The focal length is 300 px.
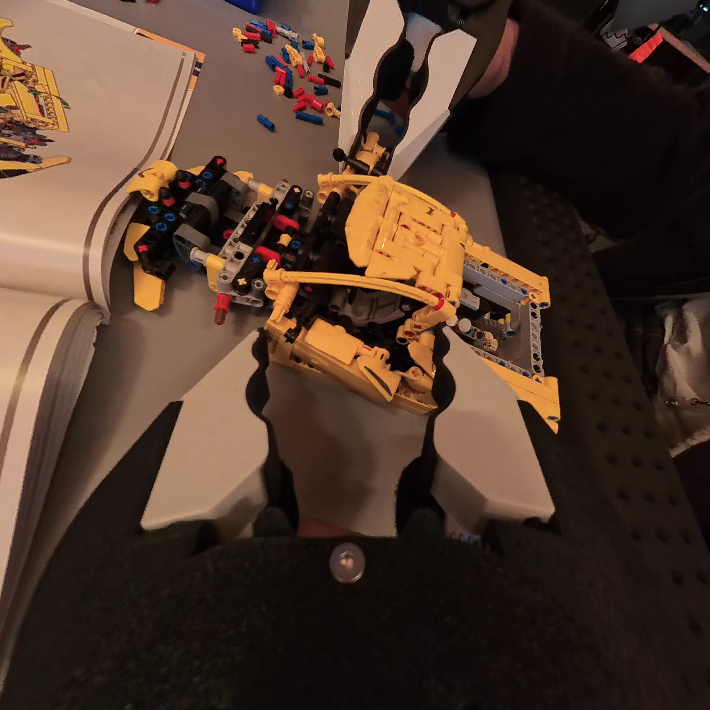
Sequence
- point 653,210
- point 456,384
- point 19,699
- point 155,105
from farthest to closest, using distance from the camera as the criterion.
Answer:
point 653,210
point 155,105
point 456,384
point 19,699

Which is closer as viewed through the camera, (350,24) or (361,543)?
(361,543)

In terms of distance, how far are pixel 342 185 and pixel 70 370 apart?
16.1cm

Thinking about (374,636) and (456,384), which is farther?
(456,384)

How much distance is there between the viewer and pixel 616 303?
0.43 m

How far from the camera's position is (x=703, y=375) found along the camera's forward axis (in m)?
0.32

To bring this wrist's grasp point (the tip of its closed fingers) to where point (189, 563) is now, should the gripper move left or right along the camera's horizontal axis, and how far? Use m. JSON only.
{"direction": "left", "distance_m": 0.028}

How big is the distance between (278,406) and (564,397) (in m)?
0.20

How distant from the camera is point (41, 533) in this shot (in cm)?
11.0

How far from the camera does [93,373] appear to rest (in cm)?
13.6

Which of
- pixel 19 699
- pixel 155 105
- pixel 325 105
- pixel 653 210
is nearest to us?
pixel 19 699

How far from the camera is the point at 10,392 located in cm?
10.1

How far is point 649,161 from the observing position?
0.934 ft

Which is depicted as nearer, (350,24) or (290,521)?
(290,521)

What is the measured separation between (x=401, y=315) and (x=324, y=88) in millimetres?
275

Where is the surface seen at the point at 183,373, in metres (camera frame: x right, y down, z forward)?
(-0.086, 0.009, 0.149)

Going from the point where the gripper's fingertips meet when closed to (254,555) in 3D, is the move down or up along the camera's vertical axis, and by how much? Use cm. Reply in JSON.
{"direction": "down", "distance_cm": 4.8}

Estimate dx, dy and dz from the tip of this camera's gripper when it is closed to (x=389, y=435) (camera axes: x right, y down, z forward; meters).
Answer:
(0.020, 0.061, 0.020)

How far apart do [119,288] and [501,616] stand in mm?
196

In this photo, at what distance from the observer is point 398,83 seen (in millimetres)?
220

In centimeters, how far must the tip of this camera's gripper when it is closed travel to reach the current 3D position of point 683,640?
24.0

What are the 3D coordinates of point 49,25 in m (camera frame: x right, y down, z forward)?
(-0.214, -0.230, 0.208)

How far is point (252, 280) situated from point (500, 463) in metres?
0.13

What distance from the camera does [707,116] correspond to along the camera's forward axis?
26.3cm

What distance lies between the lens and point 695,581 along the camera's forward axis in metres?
0.18

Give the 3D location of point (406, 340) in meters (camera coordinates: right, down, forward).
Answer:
(0.027, -0.008, 0.155)

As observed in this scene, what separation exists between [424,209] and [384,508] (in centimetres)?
15.8
